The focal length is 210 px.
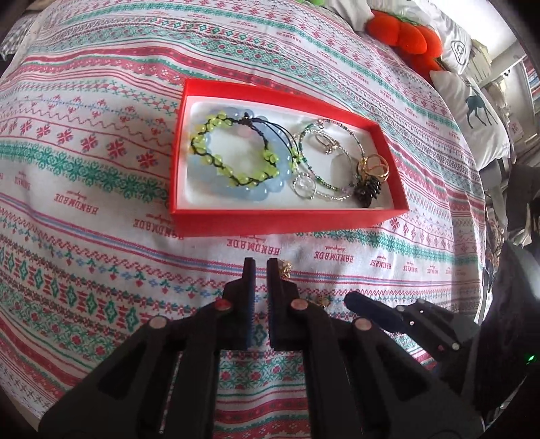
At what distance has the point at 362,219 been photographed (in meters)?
0.143

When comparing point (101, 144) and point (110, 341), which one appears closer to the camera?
point (110, 341)

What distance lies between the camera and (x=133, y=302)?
0.349 feet

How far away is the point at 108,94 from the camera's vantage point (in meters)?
0.121

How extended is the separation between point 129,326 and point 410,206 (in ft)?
1.077

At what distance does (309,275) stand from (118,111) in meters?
0.208

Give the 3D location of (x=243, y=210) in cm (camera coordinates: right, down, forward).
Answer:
(-0.8, -0.1, 9.6)

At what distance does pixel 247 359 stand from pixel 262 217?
0.101 m

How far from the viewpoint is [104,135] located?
11.9 centimetres

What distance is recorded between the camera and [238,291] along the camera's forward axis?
0.089m

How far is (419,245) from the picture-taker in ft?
0.739

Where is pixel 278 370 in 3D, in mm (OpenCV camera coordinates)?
(14, 122, 126)

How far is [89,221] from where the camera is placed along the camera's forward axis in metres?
0.107

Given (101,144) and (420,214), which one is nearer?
(101,144)

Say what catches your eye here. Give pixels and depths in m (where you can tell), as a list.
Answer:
- small gold earring (285, 268)
- box (290, 216): 0.111 m

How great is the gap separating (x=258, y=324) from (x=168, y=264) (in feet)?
0.248

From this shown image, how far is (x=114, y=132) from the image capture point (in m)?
0.123

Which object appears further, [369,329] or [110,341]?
[110,341]
